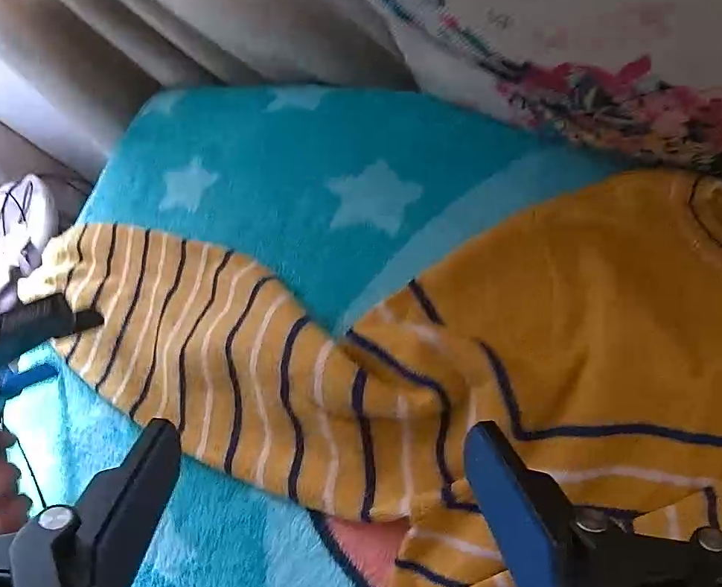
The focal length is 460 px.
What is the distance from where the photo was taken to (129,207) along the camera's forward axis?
418 millimetres

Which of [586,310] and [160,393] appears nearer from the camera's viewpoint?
[586,310]

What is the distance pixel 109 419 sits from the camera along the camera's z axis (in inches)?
13.71

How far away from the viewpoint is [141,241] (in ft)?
1.28

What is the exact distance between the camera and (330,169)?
351mm

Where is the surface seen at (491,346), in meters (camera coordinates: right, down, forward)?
(0.075, 0.030, 0.255)

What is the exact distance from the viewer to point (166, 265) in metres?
0.37

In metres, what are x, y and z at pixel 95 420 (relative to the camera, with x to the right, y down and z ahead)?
(-0.238, 0.116, 0.353)

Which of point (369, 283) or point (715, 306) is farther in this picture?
point (369, 283)

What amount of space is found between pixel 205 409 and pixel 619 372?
27.9cm

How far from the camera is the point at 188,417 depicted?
0.32 metres

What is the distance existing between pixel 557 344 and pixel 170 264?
30.6 cm

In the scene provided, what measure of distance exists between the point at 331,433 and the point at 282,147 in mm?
237

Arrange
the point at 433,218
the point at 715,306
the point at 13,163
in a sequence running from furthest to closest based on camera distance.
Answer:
the point at 13,163 → the point at 433,218 → the point at 715,306

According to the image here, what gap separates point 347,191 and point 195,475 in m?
0.24

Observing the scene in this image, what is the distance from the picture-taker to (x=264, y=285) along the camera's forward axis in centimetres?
32.5

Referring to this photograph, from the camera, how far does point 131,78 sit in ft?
1.41

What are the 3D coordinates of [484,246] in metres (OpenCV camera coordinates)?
(0.076, -0.028, 0.274)

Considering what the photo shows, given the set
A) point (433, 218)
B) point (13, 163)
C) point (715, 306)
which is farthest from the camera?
point (13, 163)

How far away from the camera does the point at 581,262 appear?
253 mm

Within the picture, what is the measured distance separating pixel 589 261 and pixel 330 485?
210mm

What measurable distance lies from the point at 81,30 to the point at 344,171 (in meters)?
0.33
